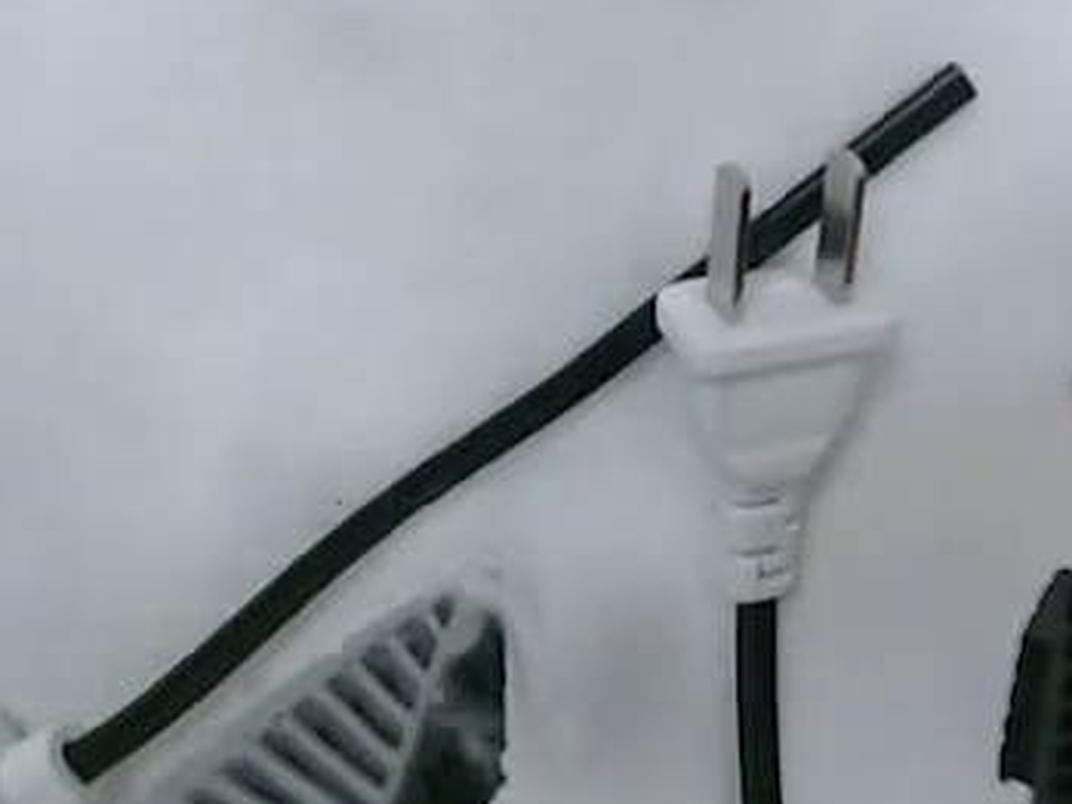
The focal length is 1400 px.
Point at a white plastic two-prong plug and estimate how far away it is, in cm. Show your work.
Pixel: (777, 349)
Opposite edges: (694, 393), (875, 358)
Apparent size = sqrt((875 - 694)^2 + (393 - 358)^2) = 184 px
Real size ≈ 2.1 cm
Distance from the camera = focal length * real size / apparent size = 1400 * 2.1 / 184 = 16.0 cm
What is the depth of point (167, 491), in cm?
16.6
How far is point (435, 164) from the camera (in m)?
0.15
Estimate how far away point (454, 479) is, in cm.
16.4
